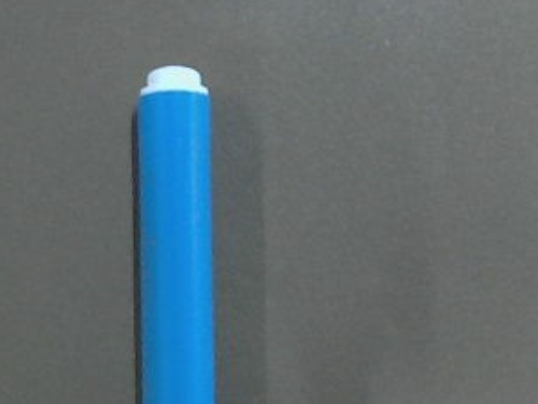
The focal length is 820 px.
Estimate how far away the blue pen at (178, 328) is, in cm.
17.1
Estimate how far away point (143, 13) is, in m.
0.193
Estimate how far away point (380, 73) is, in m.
0.189
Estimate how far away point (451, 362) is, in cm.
18.3
